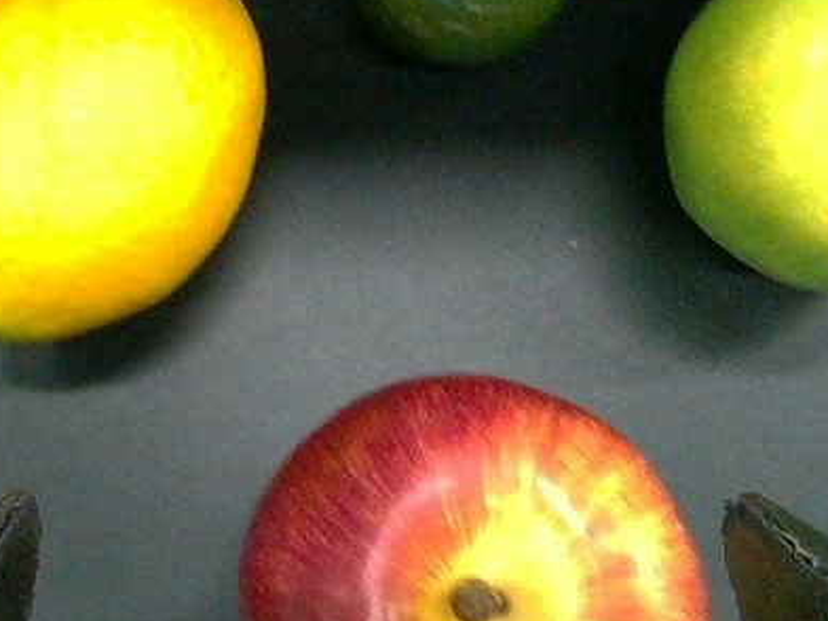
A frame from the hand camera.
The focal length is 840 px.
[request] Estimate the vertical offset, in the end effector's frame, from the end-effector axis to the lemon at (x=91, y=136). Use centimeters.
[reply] 2.5 cm up
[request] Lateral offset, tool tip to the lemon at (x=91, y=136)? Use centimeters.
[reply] 4.7 cm to the left
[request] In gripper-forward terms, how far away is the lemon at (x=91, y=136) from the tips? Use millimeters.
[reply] 73 mm
